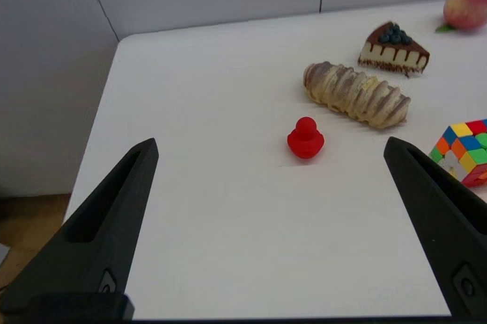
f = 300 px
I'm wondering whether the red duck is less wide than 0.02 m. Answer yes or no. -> no
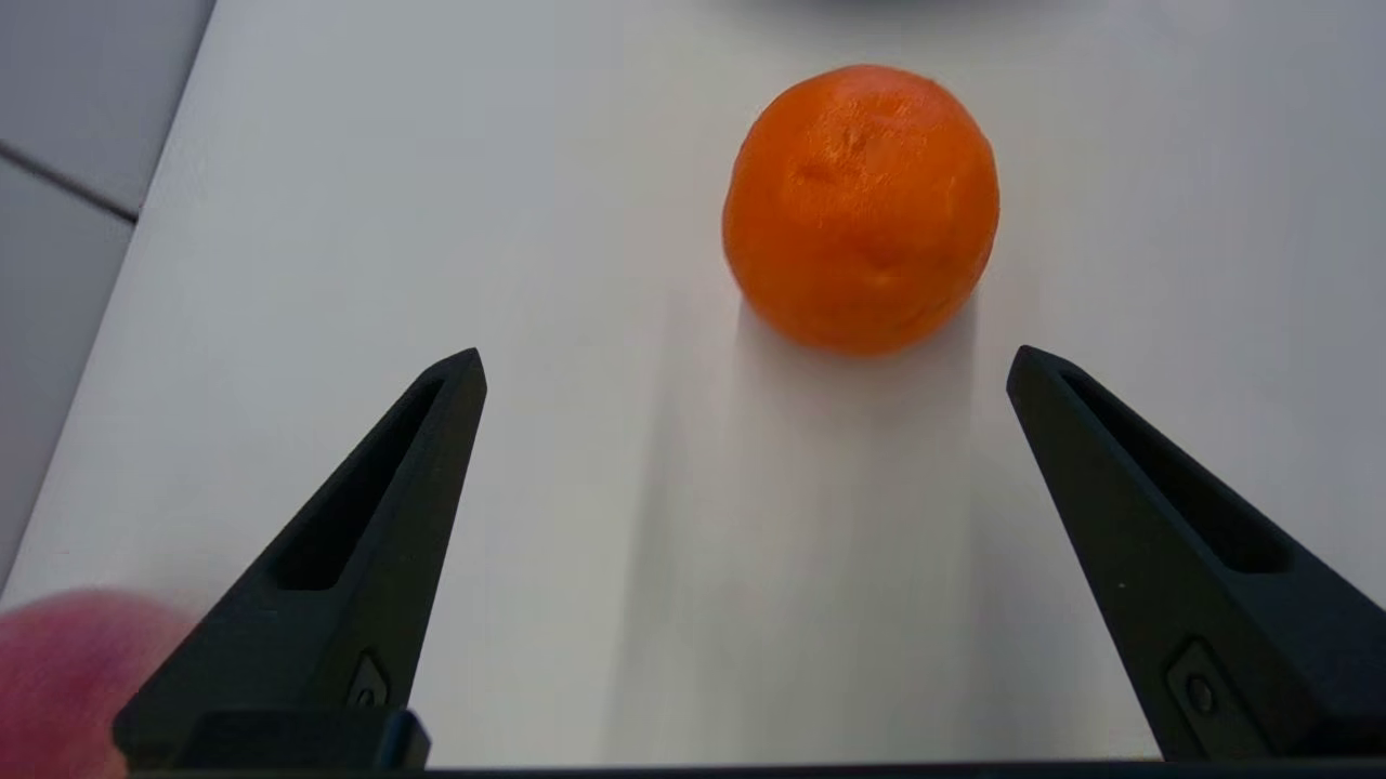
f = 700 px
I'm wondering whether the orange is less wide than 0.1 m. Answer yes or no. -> yes
